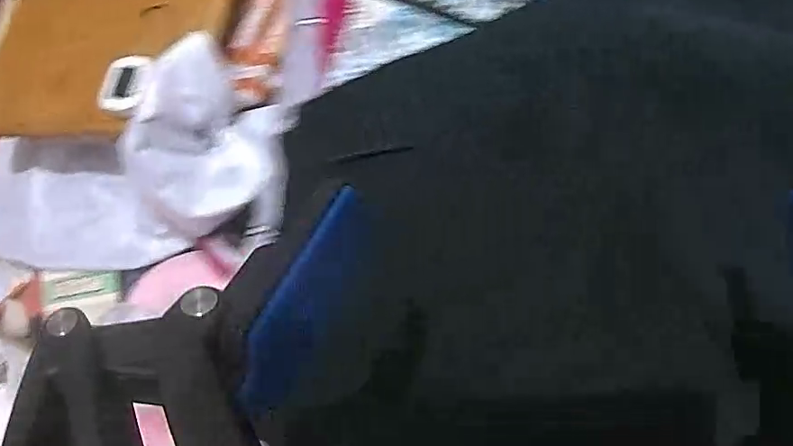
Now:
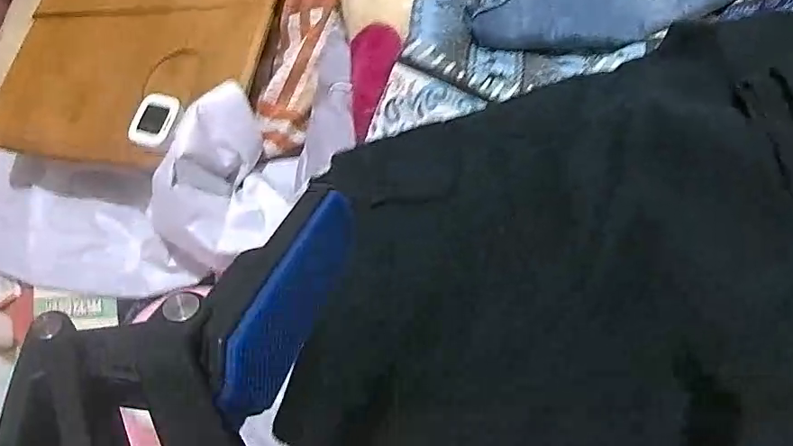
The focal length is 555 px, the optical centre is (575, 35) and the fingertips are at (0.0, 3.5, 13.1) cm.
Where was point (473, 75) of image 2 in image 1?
out of view
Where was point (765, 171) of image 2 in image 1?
[776, 91]
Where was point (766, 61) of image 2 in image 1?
out of view
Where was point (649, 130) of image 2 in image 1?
[647, 53]
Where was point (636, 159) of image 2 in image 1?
[634, 87]
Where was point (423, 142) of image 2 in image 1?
[402, 83]
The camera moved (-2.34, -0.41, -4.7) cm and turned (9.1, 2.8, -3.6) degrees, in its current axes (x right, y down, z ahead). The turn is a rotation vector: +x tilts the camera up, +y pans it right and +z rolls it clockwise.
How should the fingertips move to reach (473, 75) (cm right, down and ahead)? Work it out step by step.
Same point in image 1: out of view, so can't triangulate
Depth by eye: about 38.5 cm
Right of the camera = (x - centre x) * depth / focal length = (473 - 575) * 38.5 / 555 = -7.1 cm
Down from the camera = (y - centre y) * depth / focal length = (75 - 35) * 38.5 / 555 = 2.8 cm
Offset = (right, down, depth) - fingertips = (-7.1, 2.8, 38.5) - (0.0, 3.5, 13.1) = (-7.1, -0.7, 25.4) cm
Would the fingertips close on that exact spot? no
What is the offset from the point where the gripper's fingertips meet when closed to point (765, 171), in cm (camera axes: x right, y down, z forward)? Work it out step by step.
Same point in image 1: (776, 91)
Lens distortion: too large to triangulate
Depth by eye: about 23.8 cm
Right of the camera: about 8.7 cm
Down from the camera: about 6.2 cm
Offset = (right, down, depth) - fingertips = (8.7, 6.2, 23.8) - (0.0, 3.5, 13.1) = (8.7, 2.7, 10.7) cm
Would the fingertips close on that exact spot? no
